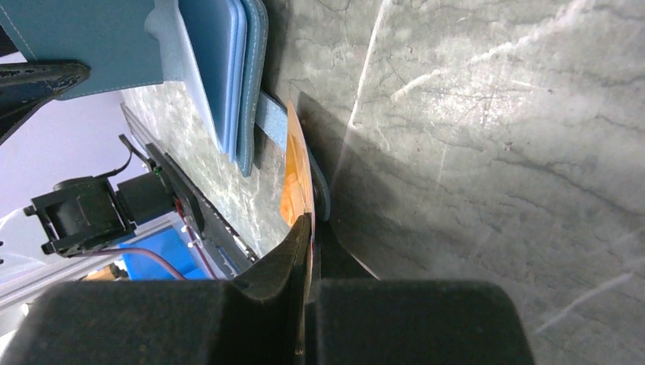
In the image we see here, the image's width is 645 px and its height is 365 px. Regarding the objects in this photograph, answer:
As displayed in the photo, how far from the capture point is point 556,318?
0.078m

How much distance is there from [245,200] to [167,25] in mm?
124

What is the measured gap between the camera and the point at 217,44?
0.132 meters

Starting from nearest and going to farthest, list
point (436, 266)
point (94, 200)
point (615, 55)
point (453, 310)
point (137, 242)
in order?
point (453, 310)
point (615, 55)
point (436, 266)
point (94, 200)
point (137, 242)

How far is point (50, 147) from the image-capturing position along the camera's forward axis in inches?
23.61

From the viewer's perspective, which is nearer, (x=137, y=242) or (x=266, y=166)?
(x=266, y=166)

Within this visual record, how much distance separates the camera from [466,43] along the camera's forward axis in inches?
2.72

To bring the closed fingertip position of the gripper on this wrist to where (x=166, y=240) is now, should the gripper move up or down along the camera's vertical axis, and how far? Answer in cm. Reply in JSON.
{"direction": "down", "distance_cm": 10.7}

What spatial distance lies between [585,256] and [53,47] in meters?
0.218

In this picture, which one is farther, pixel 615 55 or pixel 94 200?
pixel 94 200

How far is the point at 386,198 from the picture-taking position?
0.365 feet

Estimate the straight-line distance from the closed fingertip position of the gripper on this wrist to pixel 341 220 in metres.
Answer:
0.014

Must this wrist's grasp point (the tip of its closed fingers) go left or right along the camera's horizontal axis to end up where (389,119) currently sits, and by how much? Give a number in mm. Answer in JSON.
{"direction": "right", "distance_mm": 23}

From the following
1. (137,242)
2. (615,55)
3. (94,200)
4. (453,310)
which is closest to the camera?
(453,310)

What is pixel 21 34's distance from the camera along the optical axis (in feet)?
0.483

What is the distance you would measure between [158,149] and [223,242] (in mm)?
222

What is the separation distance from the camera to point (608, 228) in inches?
2.43

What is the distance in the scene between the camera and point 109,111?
25.16 inches

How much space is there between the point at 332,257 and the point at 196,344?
66mm

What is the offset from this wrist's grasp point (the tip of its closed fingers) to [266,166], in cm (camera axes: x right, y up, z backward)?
(-2.9, 2.6, -3.5)

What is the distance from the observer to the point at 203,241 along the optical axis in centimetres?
45.4

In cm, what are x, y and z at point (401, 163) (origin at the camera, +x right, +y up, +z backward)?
(2.2, 0.5, -9.8)

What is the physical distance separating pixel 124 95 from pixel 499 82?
66.0cm

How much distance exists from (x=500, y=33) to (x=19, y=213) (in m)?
0.470

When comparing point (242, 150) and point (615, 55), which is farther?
point (242, 150)

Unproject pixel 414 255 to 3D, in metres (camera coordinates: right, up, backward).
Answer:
(0.029, -0.025, -0.110)

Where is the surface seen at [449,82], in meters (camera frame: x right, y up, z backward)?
(0.028, 0.023, -0.076)
